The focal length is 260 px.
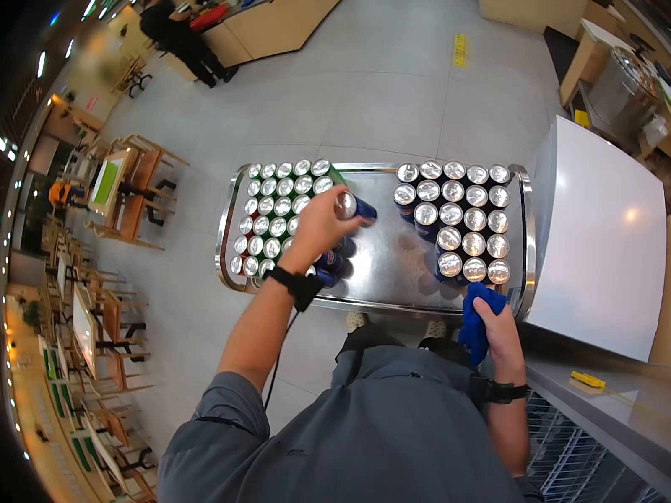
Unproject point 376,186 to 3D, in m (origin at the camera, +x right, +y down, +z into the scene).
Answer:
(0.122, -0.200, 0.768)

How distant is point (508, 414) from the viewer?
0.955 ft

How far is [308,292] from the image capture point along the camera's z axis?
45.3 centimetres

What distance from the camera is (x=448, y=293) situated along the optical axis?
25.12 inches

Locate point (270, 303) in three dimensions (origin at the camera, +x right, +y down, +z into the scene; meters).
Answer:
(-0.100, 0.076, 0.378)

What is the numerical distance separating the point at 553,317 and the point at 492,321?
0.244 metres

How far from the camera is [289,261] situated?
40.9 centimetres

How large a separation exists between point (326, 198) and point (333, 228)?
0.050 m

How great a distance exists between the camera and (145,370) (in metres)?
2.223

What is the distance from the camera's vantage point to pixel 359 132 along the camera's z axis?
1671mm

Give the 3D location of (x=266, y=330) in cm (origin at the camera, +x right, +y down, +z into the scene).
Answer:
(-10.5, 11.6, 36.9)

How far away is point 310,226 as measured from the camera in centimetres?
41.5

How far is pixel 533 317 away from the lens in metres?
0.449

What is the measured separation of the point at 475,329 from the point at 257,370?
0.356 meters

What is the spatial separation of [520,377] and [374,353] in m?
0.338

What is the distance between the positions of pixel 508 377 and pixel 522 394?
4.4 cm

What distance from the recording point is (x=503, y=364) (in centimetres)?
33.3
